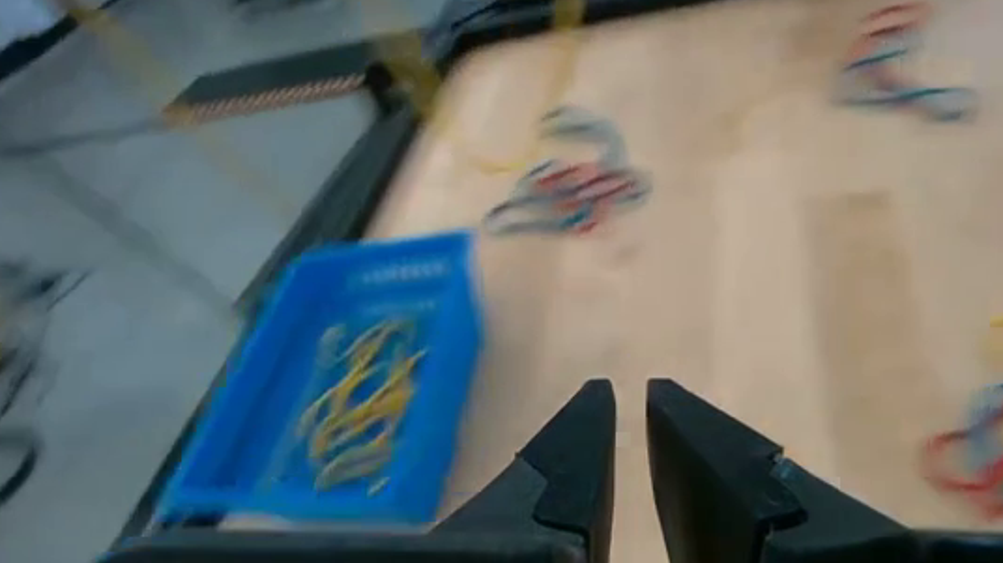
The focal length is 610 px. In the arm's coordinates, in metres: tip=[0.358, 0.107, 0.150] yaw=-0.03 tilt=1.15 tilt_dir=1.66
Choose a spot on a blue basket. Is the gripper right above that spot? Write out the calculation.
Blue basket: at (356, 285)
Where the gripper would land: below the picture
Gap right in the picture ≈ -0.172 m
Gap up in the picture ≈ 0.195 m
Picture right, in the arm's axes = (cos(yaw), sin(yaw)) = (cos(-0.03), sin(-0.03)) = (1.000, -0.030)
Picture up, in the arm's axes = (-sin(yaw), cos(yaw)) = (0.030, 1.000)
Move = gap right * picture right + gap up * picture up = -0.172 * (1.000, -0.030) + 0.195 * (0.030, 1.000) = (-0.166, 0.200) m
Goal = tip + move = (0.358, 0.107) + (-0.166, 0.200) = (0.192, 0.307) m
Length of the move = sqrt((-0.166)^2 + 0.200^2) = 0.260 m
Lined up (within 0.02 m)? 0.260 >= 0.02, so no
